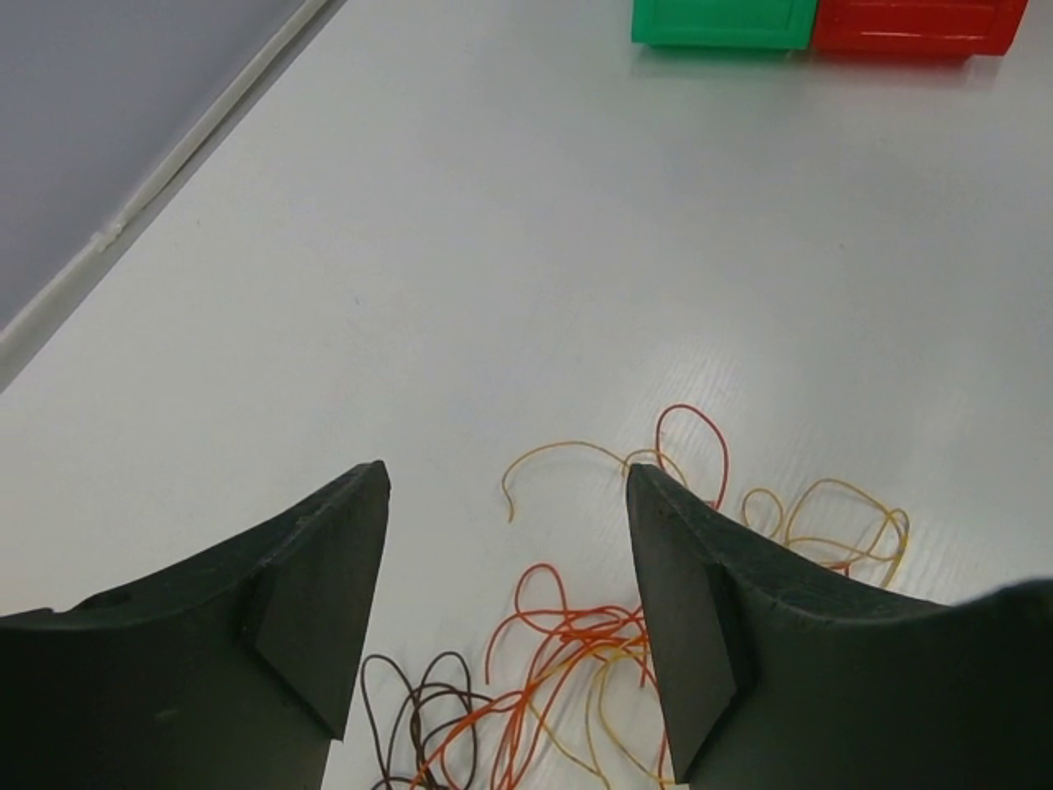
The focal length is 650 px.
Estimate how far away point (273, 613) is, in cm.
8.2
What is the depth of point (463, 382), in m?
0.40
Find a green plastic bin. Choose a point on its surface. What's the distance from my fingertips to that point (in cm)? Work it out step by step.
Where the fingertips would meet: at (505, 474), depth ≈ 14.9 cm
Green plastic bin: at (663, 23), depth ≈ 44.4 cm
Forward = object depth − fingertip depth = 44.4 − 14.9 = 29.5 cm
Right of the fingertips ≈ 9.8 cm
Down from the fingertips ≈ -28.1 cm
Total distance = √(forward² + right² + down²) = √(29.5² + 9.8² + (-28.1)²) = 41.9 cm
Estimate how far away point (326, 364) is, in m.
0.41
